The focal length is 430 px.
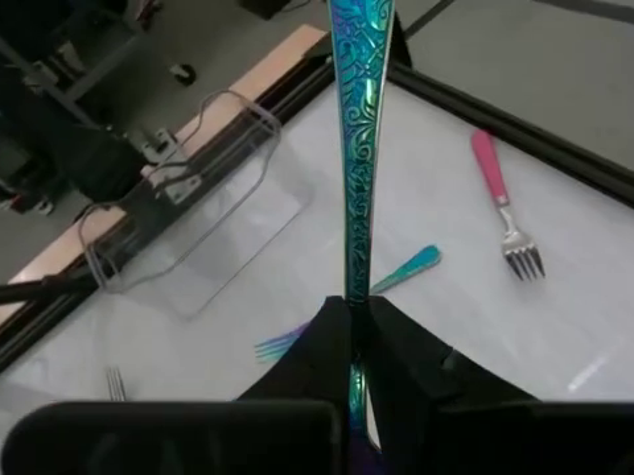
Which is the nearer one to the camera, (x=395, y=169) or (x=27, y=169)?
(x=395, y=169)

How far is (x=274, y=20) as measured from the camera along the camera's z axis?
256.4cm

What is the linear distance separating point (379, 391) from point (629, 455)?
0.174 feet

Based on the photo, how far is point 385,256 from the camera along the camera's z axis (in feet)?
1.436

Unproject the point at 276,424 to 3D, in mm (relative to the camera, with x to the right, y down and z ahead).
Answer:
(-3, 15, 34)

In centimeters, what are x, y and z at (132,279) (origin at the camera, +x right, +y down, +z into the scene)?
(-25.5, 5.8, 58.5)

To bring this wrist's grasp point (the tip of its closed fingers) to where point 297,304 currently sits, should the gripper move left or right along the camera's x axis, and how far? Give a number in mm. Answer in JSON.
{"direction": "left", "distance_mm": 30}

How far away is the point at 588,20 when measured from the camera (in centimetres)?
158.7

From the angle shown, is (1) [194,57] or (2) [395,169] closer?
(2) [395,169]

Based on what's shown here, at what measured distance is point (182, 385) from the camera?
460 mm

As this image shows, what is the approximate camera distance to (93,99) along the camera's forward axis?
2.906 m

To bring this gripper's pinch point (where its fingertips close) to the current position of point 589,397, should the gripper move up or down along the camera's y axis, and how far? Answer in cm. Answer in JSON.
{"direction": "down", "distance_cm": 9.7}

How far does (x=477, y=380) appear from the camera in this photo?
0.063 m

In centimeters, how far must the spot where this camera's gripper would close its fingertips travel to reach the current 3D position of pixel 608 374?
29.8

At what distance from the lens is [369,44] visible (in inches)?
3.61

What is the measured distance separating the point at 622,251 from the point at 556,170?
9.8 cm

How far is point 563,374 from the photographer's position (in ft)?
1.057

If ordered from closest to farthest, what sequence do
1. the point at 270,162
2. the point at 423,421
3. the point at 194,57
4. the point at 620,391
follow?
the point at 423,421
the point at 620,391
the point at 270,162
the point at 194,57

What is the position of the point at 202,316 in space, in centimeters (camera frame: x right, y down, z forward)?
(-13.4, 9.2, 49.8)

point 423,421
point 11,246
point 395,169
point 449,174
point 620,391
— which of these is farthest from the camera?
point 11,246

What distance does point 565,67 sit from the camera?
152.2cm

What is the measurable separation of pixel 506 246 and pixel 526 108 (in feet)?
4.361

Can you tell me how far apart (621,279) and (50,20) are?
11.111 ft

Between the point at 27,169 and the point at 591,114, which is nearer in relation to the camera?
the point at 591,114

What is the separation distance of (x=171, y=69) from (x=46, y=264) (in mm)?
2433

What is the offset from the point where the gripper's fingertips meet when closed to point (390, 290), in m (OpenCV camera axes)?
(0.062, 0.033, 0.308)

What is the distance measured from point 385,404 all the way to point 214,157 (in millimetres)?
588
